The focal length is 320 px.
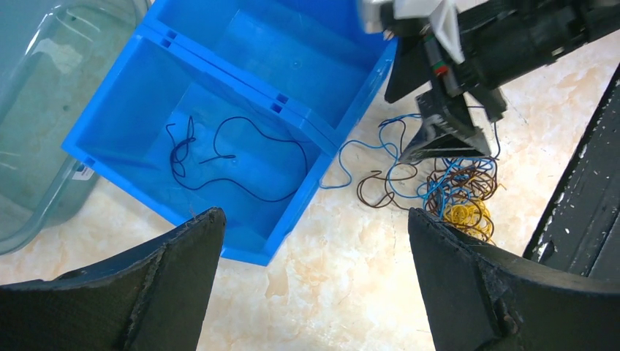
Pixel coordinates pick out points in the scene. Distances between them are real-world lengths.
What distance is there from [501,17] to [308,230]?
0.957ft

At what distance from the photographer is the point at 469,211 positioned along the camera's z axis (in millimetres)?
371

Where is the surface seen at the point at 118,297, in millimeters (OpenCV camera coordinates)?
(-44, 28, 70)

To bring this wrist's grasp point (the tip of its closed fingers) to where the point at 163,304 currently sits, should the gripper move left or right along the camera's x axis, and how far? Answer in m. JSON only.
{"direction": "left", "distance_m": 0.044}

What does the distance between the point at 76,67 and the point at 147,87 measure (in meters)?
0.180

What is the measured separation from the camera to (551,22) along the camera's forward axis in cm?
18.7

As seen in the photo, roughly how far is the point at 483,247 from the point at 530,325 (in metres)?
0.039

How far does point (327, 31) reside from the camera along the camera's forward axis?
1.369 feet

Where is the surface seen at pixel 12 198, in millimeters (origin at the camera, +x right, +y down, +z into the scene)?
(-421, 32, 435)

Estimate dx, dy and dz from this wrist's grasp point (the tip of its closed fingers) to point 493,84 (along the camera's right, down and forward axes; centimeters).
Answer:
(12.3, -8.2, 6.7)

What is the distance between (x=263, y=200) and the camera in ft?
1.327

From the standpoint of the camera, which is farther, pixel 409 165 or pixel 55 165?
pixel 55 165

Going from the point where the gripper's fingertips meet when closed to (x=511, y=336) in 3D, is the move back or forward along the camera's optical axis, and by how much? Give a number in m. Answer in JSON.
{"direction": "back", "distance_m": 0.080}

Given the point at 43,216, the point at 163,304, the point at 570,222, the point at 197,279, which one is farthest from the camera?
the point at 570,222

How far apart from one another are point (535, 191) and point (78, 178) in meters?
0.557

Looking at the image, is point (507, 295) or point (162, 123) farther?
point (162, 123)

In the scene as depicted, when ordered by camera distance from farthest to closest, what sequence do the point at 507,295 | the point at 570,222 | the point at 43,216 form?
1. the point at 570,222
2. the point at 43,216
3. the point at 507,295

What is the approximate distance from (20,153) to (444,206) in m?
0.578

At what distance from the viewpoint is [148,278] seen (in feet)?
0.270

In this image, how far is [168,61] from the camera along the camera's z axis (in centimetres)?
36.7

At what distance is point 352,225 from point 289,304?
0.126m

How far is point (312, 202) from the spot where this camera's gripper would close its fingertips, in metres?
0.254

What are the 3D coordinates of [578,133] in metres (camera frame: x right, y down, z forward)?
(0.322, -0.051, 0.382)

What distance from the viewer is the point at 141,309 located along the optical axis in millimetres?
80

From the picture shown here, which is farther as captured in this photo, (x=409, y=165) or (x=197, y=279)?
(x=409, y=165)

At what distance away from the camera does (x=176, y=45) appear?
31.6 cm

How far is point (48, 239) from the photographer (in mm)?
427
